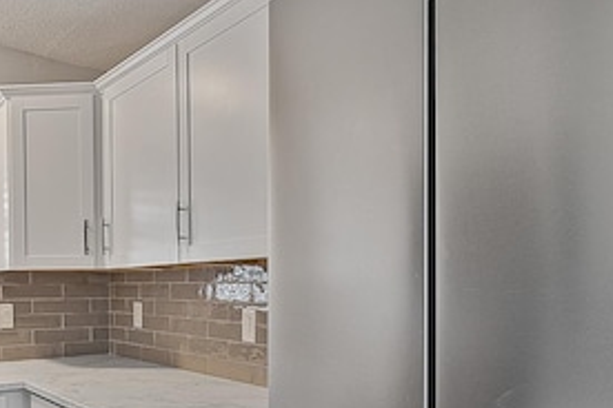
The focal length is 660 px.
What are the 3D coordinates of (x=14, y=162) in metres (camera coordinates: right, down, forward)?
(-1.25, -0.17, 2.72)

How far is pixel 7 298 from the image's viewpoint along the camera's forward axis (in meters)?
2.95

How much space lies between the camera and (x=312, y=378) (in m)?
0.97

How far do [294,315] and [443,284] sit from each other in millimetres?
303

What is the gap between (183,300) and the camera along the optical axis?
2800mm

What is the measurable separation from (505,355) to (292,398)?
402 millimetres

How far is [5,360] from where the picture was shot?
2.90 meters

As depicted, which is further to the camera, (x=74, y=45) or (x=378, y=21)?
(x=74, y=45)

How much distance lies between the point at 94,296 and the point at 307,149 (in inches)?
100

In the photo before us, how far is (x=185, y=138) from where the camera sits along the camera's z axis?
2200mm

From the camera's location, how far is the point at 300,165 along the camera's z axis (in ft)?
3.36

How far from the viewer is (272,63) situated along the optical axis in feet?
3.68

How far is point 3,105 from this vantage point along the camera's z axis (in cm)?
280

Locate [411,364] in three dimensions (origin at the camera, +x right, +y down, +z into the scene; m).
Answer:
(0.13, 0.20, 0.82)

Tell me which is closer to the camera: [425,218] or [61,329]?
[425,218]

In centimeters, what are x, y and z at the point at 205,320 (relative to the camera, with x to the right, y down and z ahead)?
(-42, 49, 267)

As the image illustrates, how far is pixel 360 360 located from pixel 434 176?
268mm

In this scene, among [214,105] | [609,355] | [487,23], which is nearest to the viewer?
[609,355]

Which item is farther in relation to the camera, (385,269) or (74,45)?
(74,45)

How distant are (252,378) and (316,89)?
5.38 ft

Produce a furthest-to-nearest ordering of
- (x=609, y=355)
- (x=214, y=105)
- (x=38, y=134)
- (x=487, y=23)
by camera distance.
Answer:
(x=38, y=134)
(x=214, y=105)
(x=487, y=23)
(x=609, y=355)

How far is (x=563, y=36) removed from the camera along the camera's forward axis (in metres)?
0.70

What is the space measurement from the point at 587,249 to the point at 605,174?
72 millimetres
